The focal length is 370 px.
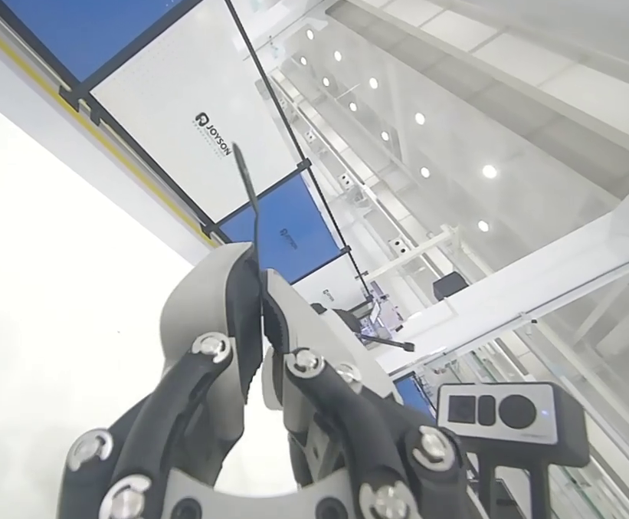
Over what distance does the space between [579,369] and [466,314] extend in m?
3.19

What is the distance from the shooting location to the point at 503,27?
16.554 ft

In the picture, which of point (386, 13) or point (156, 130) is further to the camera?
point (386, 13)

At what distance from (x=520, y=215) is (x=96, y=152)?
577.8 cm

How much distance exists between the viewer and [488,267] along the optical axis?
6.32 meters

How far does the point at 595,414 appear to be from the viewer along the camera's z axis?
5.46 m

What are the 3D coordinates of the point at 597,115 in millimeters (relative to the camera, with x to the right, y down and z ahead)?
(2942, -1522, 4152)

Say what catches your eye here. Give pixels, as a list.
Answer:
- thin black zip tie [247,192]

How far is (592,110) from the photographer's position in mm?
4195

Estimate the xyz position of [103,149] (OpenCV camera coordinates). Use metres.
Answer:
(-1.280, -0.671, 1.936)

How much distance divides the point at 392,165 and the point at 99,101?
6.40m

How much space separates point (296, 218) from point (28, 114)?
202.9 centimetres

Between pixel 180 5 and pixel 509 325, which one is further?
pixel 509 325

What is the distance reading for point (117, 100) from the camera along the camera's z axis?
1.94 m

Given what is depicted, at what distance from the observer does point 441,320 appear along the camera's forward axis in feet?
12.25

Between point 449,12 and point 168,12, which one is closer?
point 168,12

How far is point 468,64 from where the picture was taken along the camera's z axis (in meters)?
5.39

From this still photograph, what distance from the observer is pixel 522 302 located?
3.54 meters
